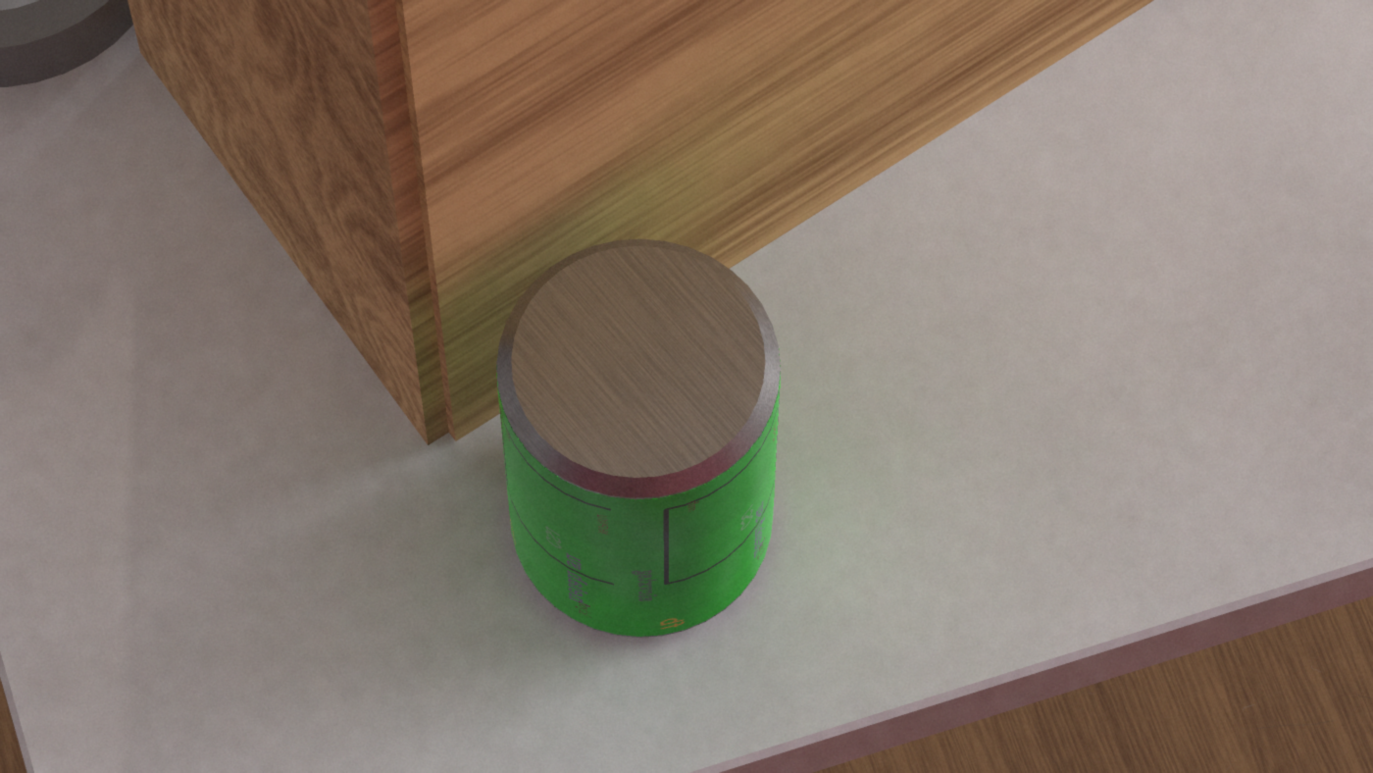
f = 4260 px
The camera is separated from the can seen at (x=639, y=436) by 1097 mm.
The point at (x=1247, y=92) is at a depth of 1262 mm.
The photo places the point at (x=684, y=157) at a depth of 1153 mm.
